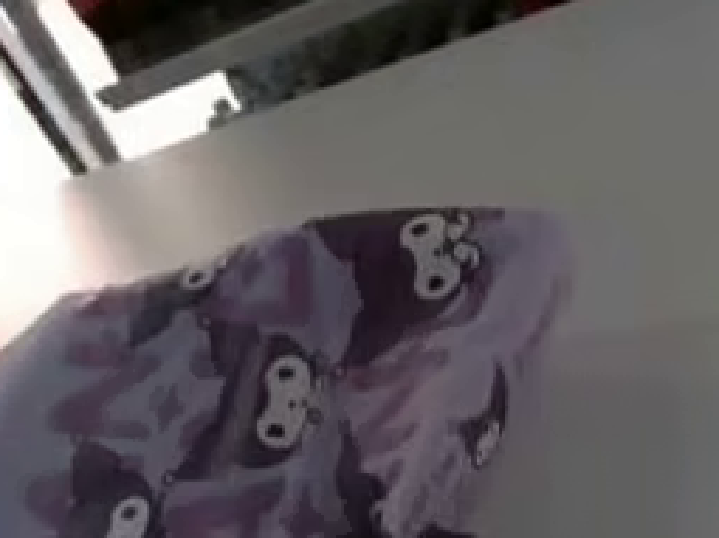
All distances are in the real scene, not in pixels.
straight-line distance the point at (297,116) to the point at (680,474): 40 cm
viewer distance to the point at (714,536): 21 cm
the point at (314,153) camera range: 53 cm
the point at (297,116) depth from viewpoint: 59 cm
sensor-to-point at (365,111) distance: 54 cm
